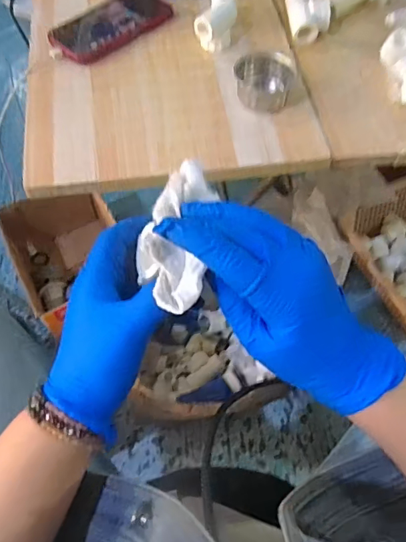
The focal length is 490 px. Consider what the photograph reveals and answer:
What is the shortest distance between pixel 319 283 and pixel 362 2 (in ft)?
2.01

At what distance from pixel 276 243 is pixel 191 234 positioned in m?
0.05

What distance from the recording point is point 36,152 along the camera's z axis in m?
0.56

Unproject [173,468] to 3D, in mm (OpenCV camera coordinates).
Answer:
(-51, 338, 832)

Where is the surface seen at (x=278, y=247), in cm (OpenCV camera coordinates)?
(4.2, -1.3, 27.2)

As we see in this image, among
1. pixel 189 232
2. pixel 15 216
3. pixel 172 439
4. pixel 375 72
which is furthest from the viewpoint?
pixel 15 216

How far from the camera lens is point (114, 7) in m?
0.69

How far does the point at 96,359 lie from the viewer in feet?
0.94

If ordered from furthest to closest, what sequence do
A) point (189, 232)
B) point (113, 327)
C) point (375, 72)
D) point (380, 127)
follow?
point (375, 72) → point (380, 127) → point (113, 327) → point (189, 232)

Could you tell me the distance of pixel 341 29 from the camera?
2.304ft

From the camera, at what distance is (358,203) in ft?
3.02

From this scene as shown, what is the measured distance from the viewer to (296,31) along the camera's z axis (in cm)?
66.7

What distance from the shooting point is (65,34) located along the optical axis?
0.65m

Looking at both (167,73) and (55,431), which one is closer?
(55,431)

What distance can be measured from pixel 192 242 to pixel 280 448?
0.68 meters

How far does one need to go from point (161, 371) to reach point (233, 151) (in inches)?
18.01

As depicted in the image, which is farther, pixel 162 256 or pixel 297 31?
pixel 297 31

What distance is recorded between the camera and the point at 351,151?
0.58 m

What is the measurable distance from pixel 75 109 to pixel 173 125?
12.4 centimetres

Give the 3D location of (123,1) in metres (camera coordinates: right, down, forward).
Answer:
(-0.111, -0.379, 0.701)

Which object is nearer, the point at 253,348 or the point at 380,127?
the point at 253,348

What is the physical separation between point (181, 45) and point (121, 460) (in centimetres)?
66.1

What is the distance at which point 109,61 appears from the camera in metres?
0.65
